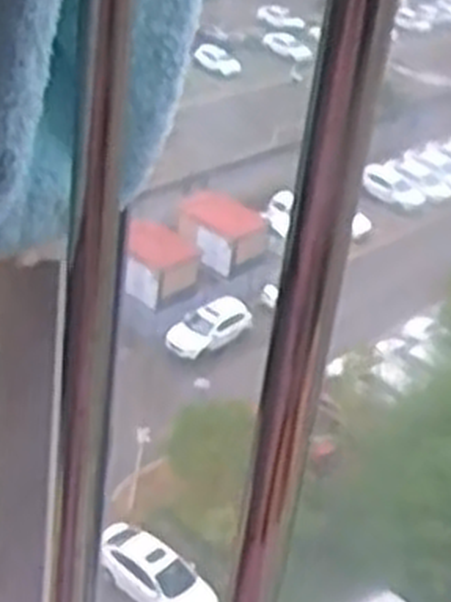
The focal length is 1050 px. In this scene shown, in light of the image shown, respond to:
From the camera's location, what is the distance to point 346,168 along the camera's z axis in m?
0.345

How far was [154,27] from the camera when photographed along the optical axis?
0.453 meters

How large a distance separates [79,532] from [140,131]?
0.722 feet

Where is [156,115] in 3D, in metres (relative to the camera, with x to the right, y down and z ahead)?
(-0.032, -0.086, 0.483)

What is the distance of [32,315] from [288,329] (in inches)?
14.38

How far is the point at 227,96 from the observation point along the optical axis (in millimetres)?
623

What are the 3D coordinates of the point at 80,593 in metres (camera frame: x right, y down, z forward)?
(-0.079, 0.159, 0.581)

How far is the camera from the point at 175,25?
46.1 centimetres

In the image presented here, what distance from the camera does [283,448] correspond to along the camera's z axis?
40.4 cm

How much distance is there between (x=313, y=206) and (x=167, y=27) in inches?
5.99

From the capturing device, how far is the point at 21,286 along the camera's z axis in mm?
685

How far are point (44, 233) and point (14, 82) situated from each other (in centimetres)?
13.2

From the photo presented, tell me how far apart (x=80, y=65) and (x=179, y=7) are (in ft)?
0.203

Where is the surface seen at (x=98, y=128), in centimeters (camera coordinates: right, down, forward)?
(-5.4, -7.3, 43.8)

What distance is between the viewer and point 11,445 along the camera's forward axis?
784mm

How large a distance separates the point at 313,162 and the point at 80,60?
0.130 meters

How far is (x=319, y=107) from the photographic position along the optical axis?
1.081ft

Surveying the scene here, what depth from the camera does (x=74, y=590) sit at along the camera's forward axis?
1.892 feet
